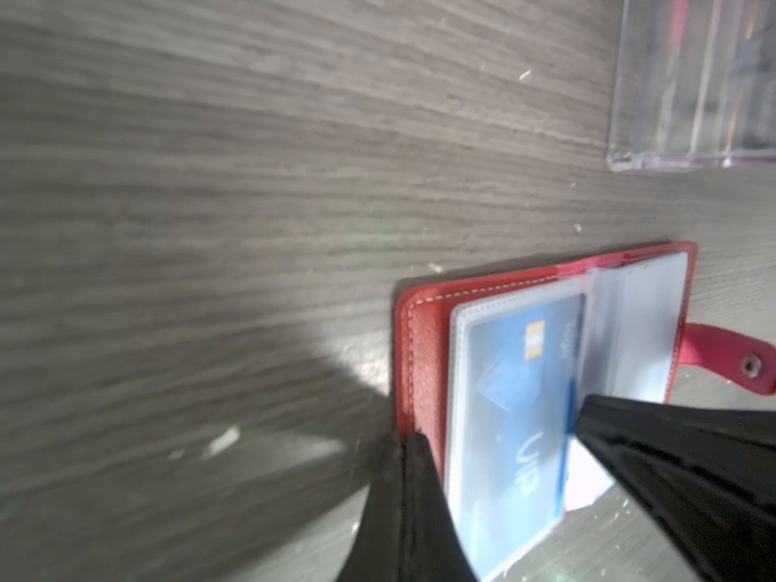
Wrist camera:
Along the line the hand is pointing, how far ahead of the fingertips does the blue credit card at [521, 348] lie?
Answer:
2.5 cm
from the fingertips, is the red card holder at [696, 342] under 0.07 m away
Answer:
no
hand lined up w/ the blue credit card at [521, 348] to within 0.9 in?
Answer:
no
